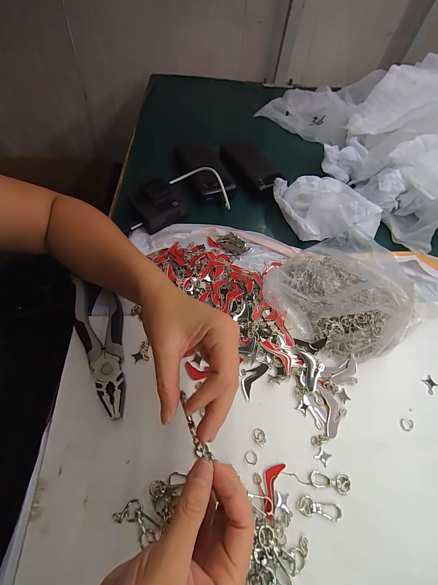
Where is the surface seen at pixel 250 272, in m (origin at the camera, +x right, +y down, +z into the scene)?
(0.047, -0.030, 0.374)

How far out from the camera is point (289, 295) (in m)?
0.35

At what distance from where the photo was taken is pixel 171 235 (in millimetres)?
385

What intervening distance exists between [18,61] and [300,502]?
134.7cm

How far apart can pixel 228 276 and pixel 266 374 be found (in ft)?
0.48

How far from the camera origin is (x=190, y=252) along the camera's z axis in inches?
15.17

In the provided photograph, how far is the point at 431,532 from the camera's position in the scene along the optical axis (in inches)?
9.33

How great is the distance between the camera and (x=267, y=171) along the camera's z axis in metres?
0.46

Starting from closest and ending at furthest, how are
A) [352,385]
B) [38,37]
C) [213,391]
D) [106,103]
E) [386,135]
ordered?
[213,391] → [352,385] → [386,135] → [38,37] → [106,103]

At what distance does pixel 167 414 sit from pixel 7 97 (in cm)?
131.2

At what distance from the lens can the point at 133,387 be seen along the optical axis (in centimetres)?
29.6

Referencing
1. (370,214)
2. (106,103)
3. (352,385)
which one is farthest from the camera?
(106,103)

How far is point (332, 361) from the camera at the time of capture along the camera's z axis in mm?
315

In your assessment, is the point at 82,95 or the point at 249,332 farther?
the point at 82,95

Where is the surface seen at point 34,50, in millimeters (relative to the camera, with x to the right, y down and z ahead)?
(-577, -757, 778)

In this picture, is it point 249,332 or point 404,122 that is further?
point 404,122

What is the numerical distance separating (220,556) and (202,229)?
36.5 centimetres

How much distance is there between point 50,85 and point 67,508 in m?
1.19

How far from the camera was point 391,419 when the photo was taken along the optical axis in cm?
28.6

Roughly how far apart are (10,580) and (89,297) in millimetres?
259

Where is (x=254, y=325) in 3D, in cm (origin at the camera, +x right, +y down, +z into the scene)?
(4.6, 4.2, 32.1)

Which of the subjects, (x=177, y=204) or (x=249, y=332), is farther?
(x=177, y=204)

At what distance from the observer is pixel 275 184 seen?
43.6 cm
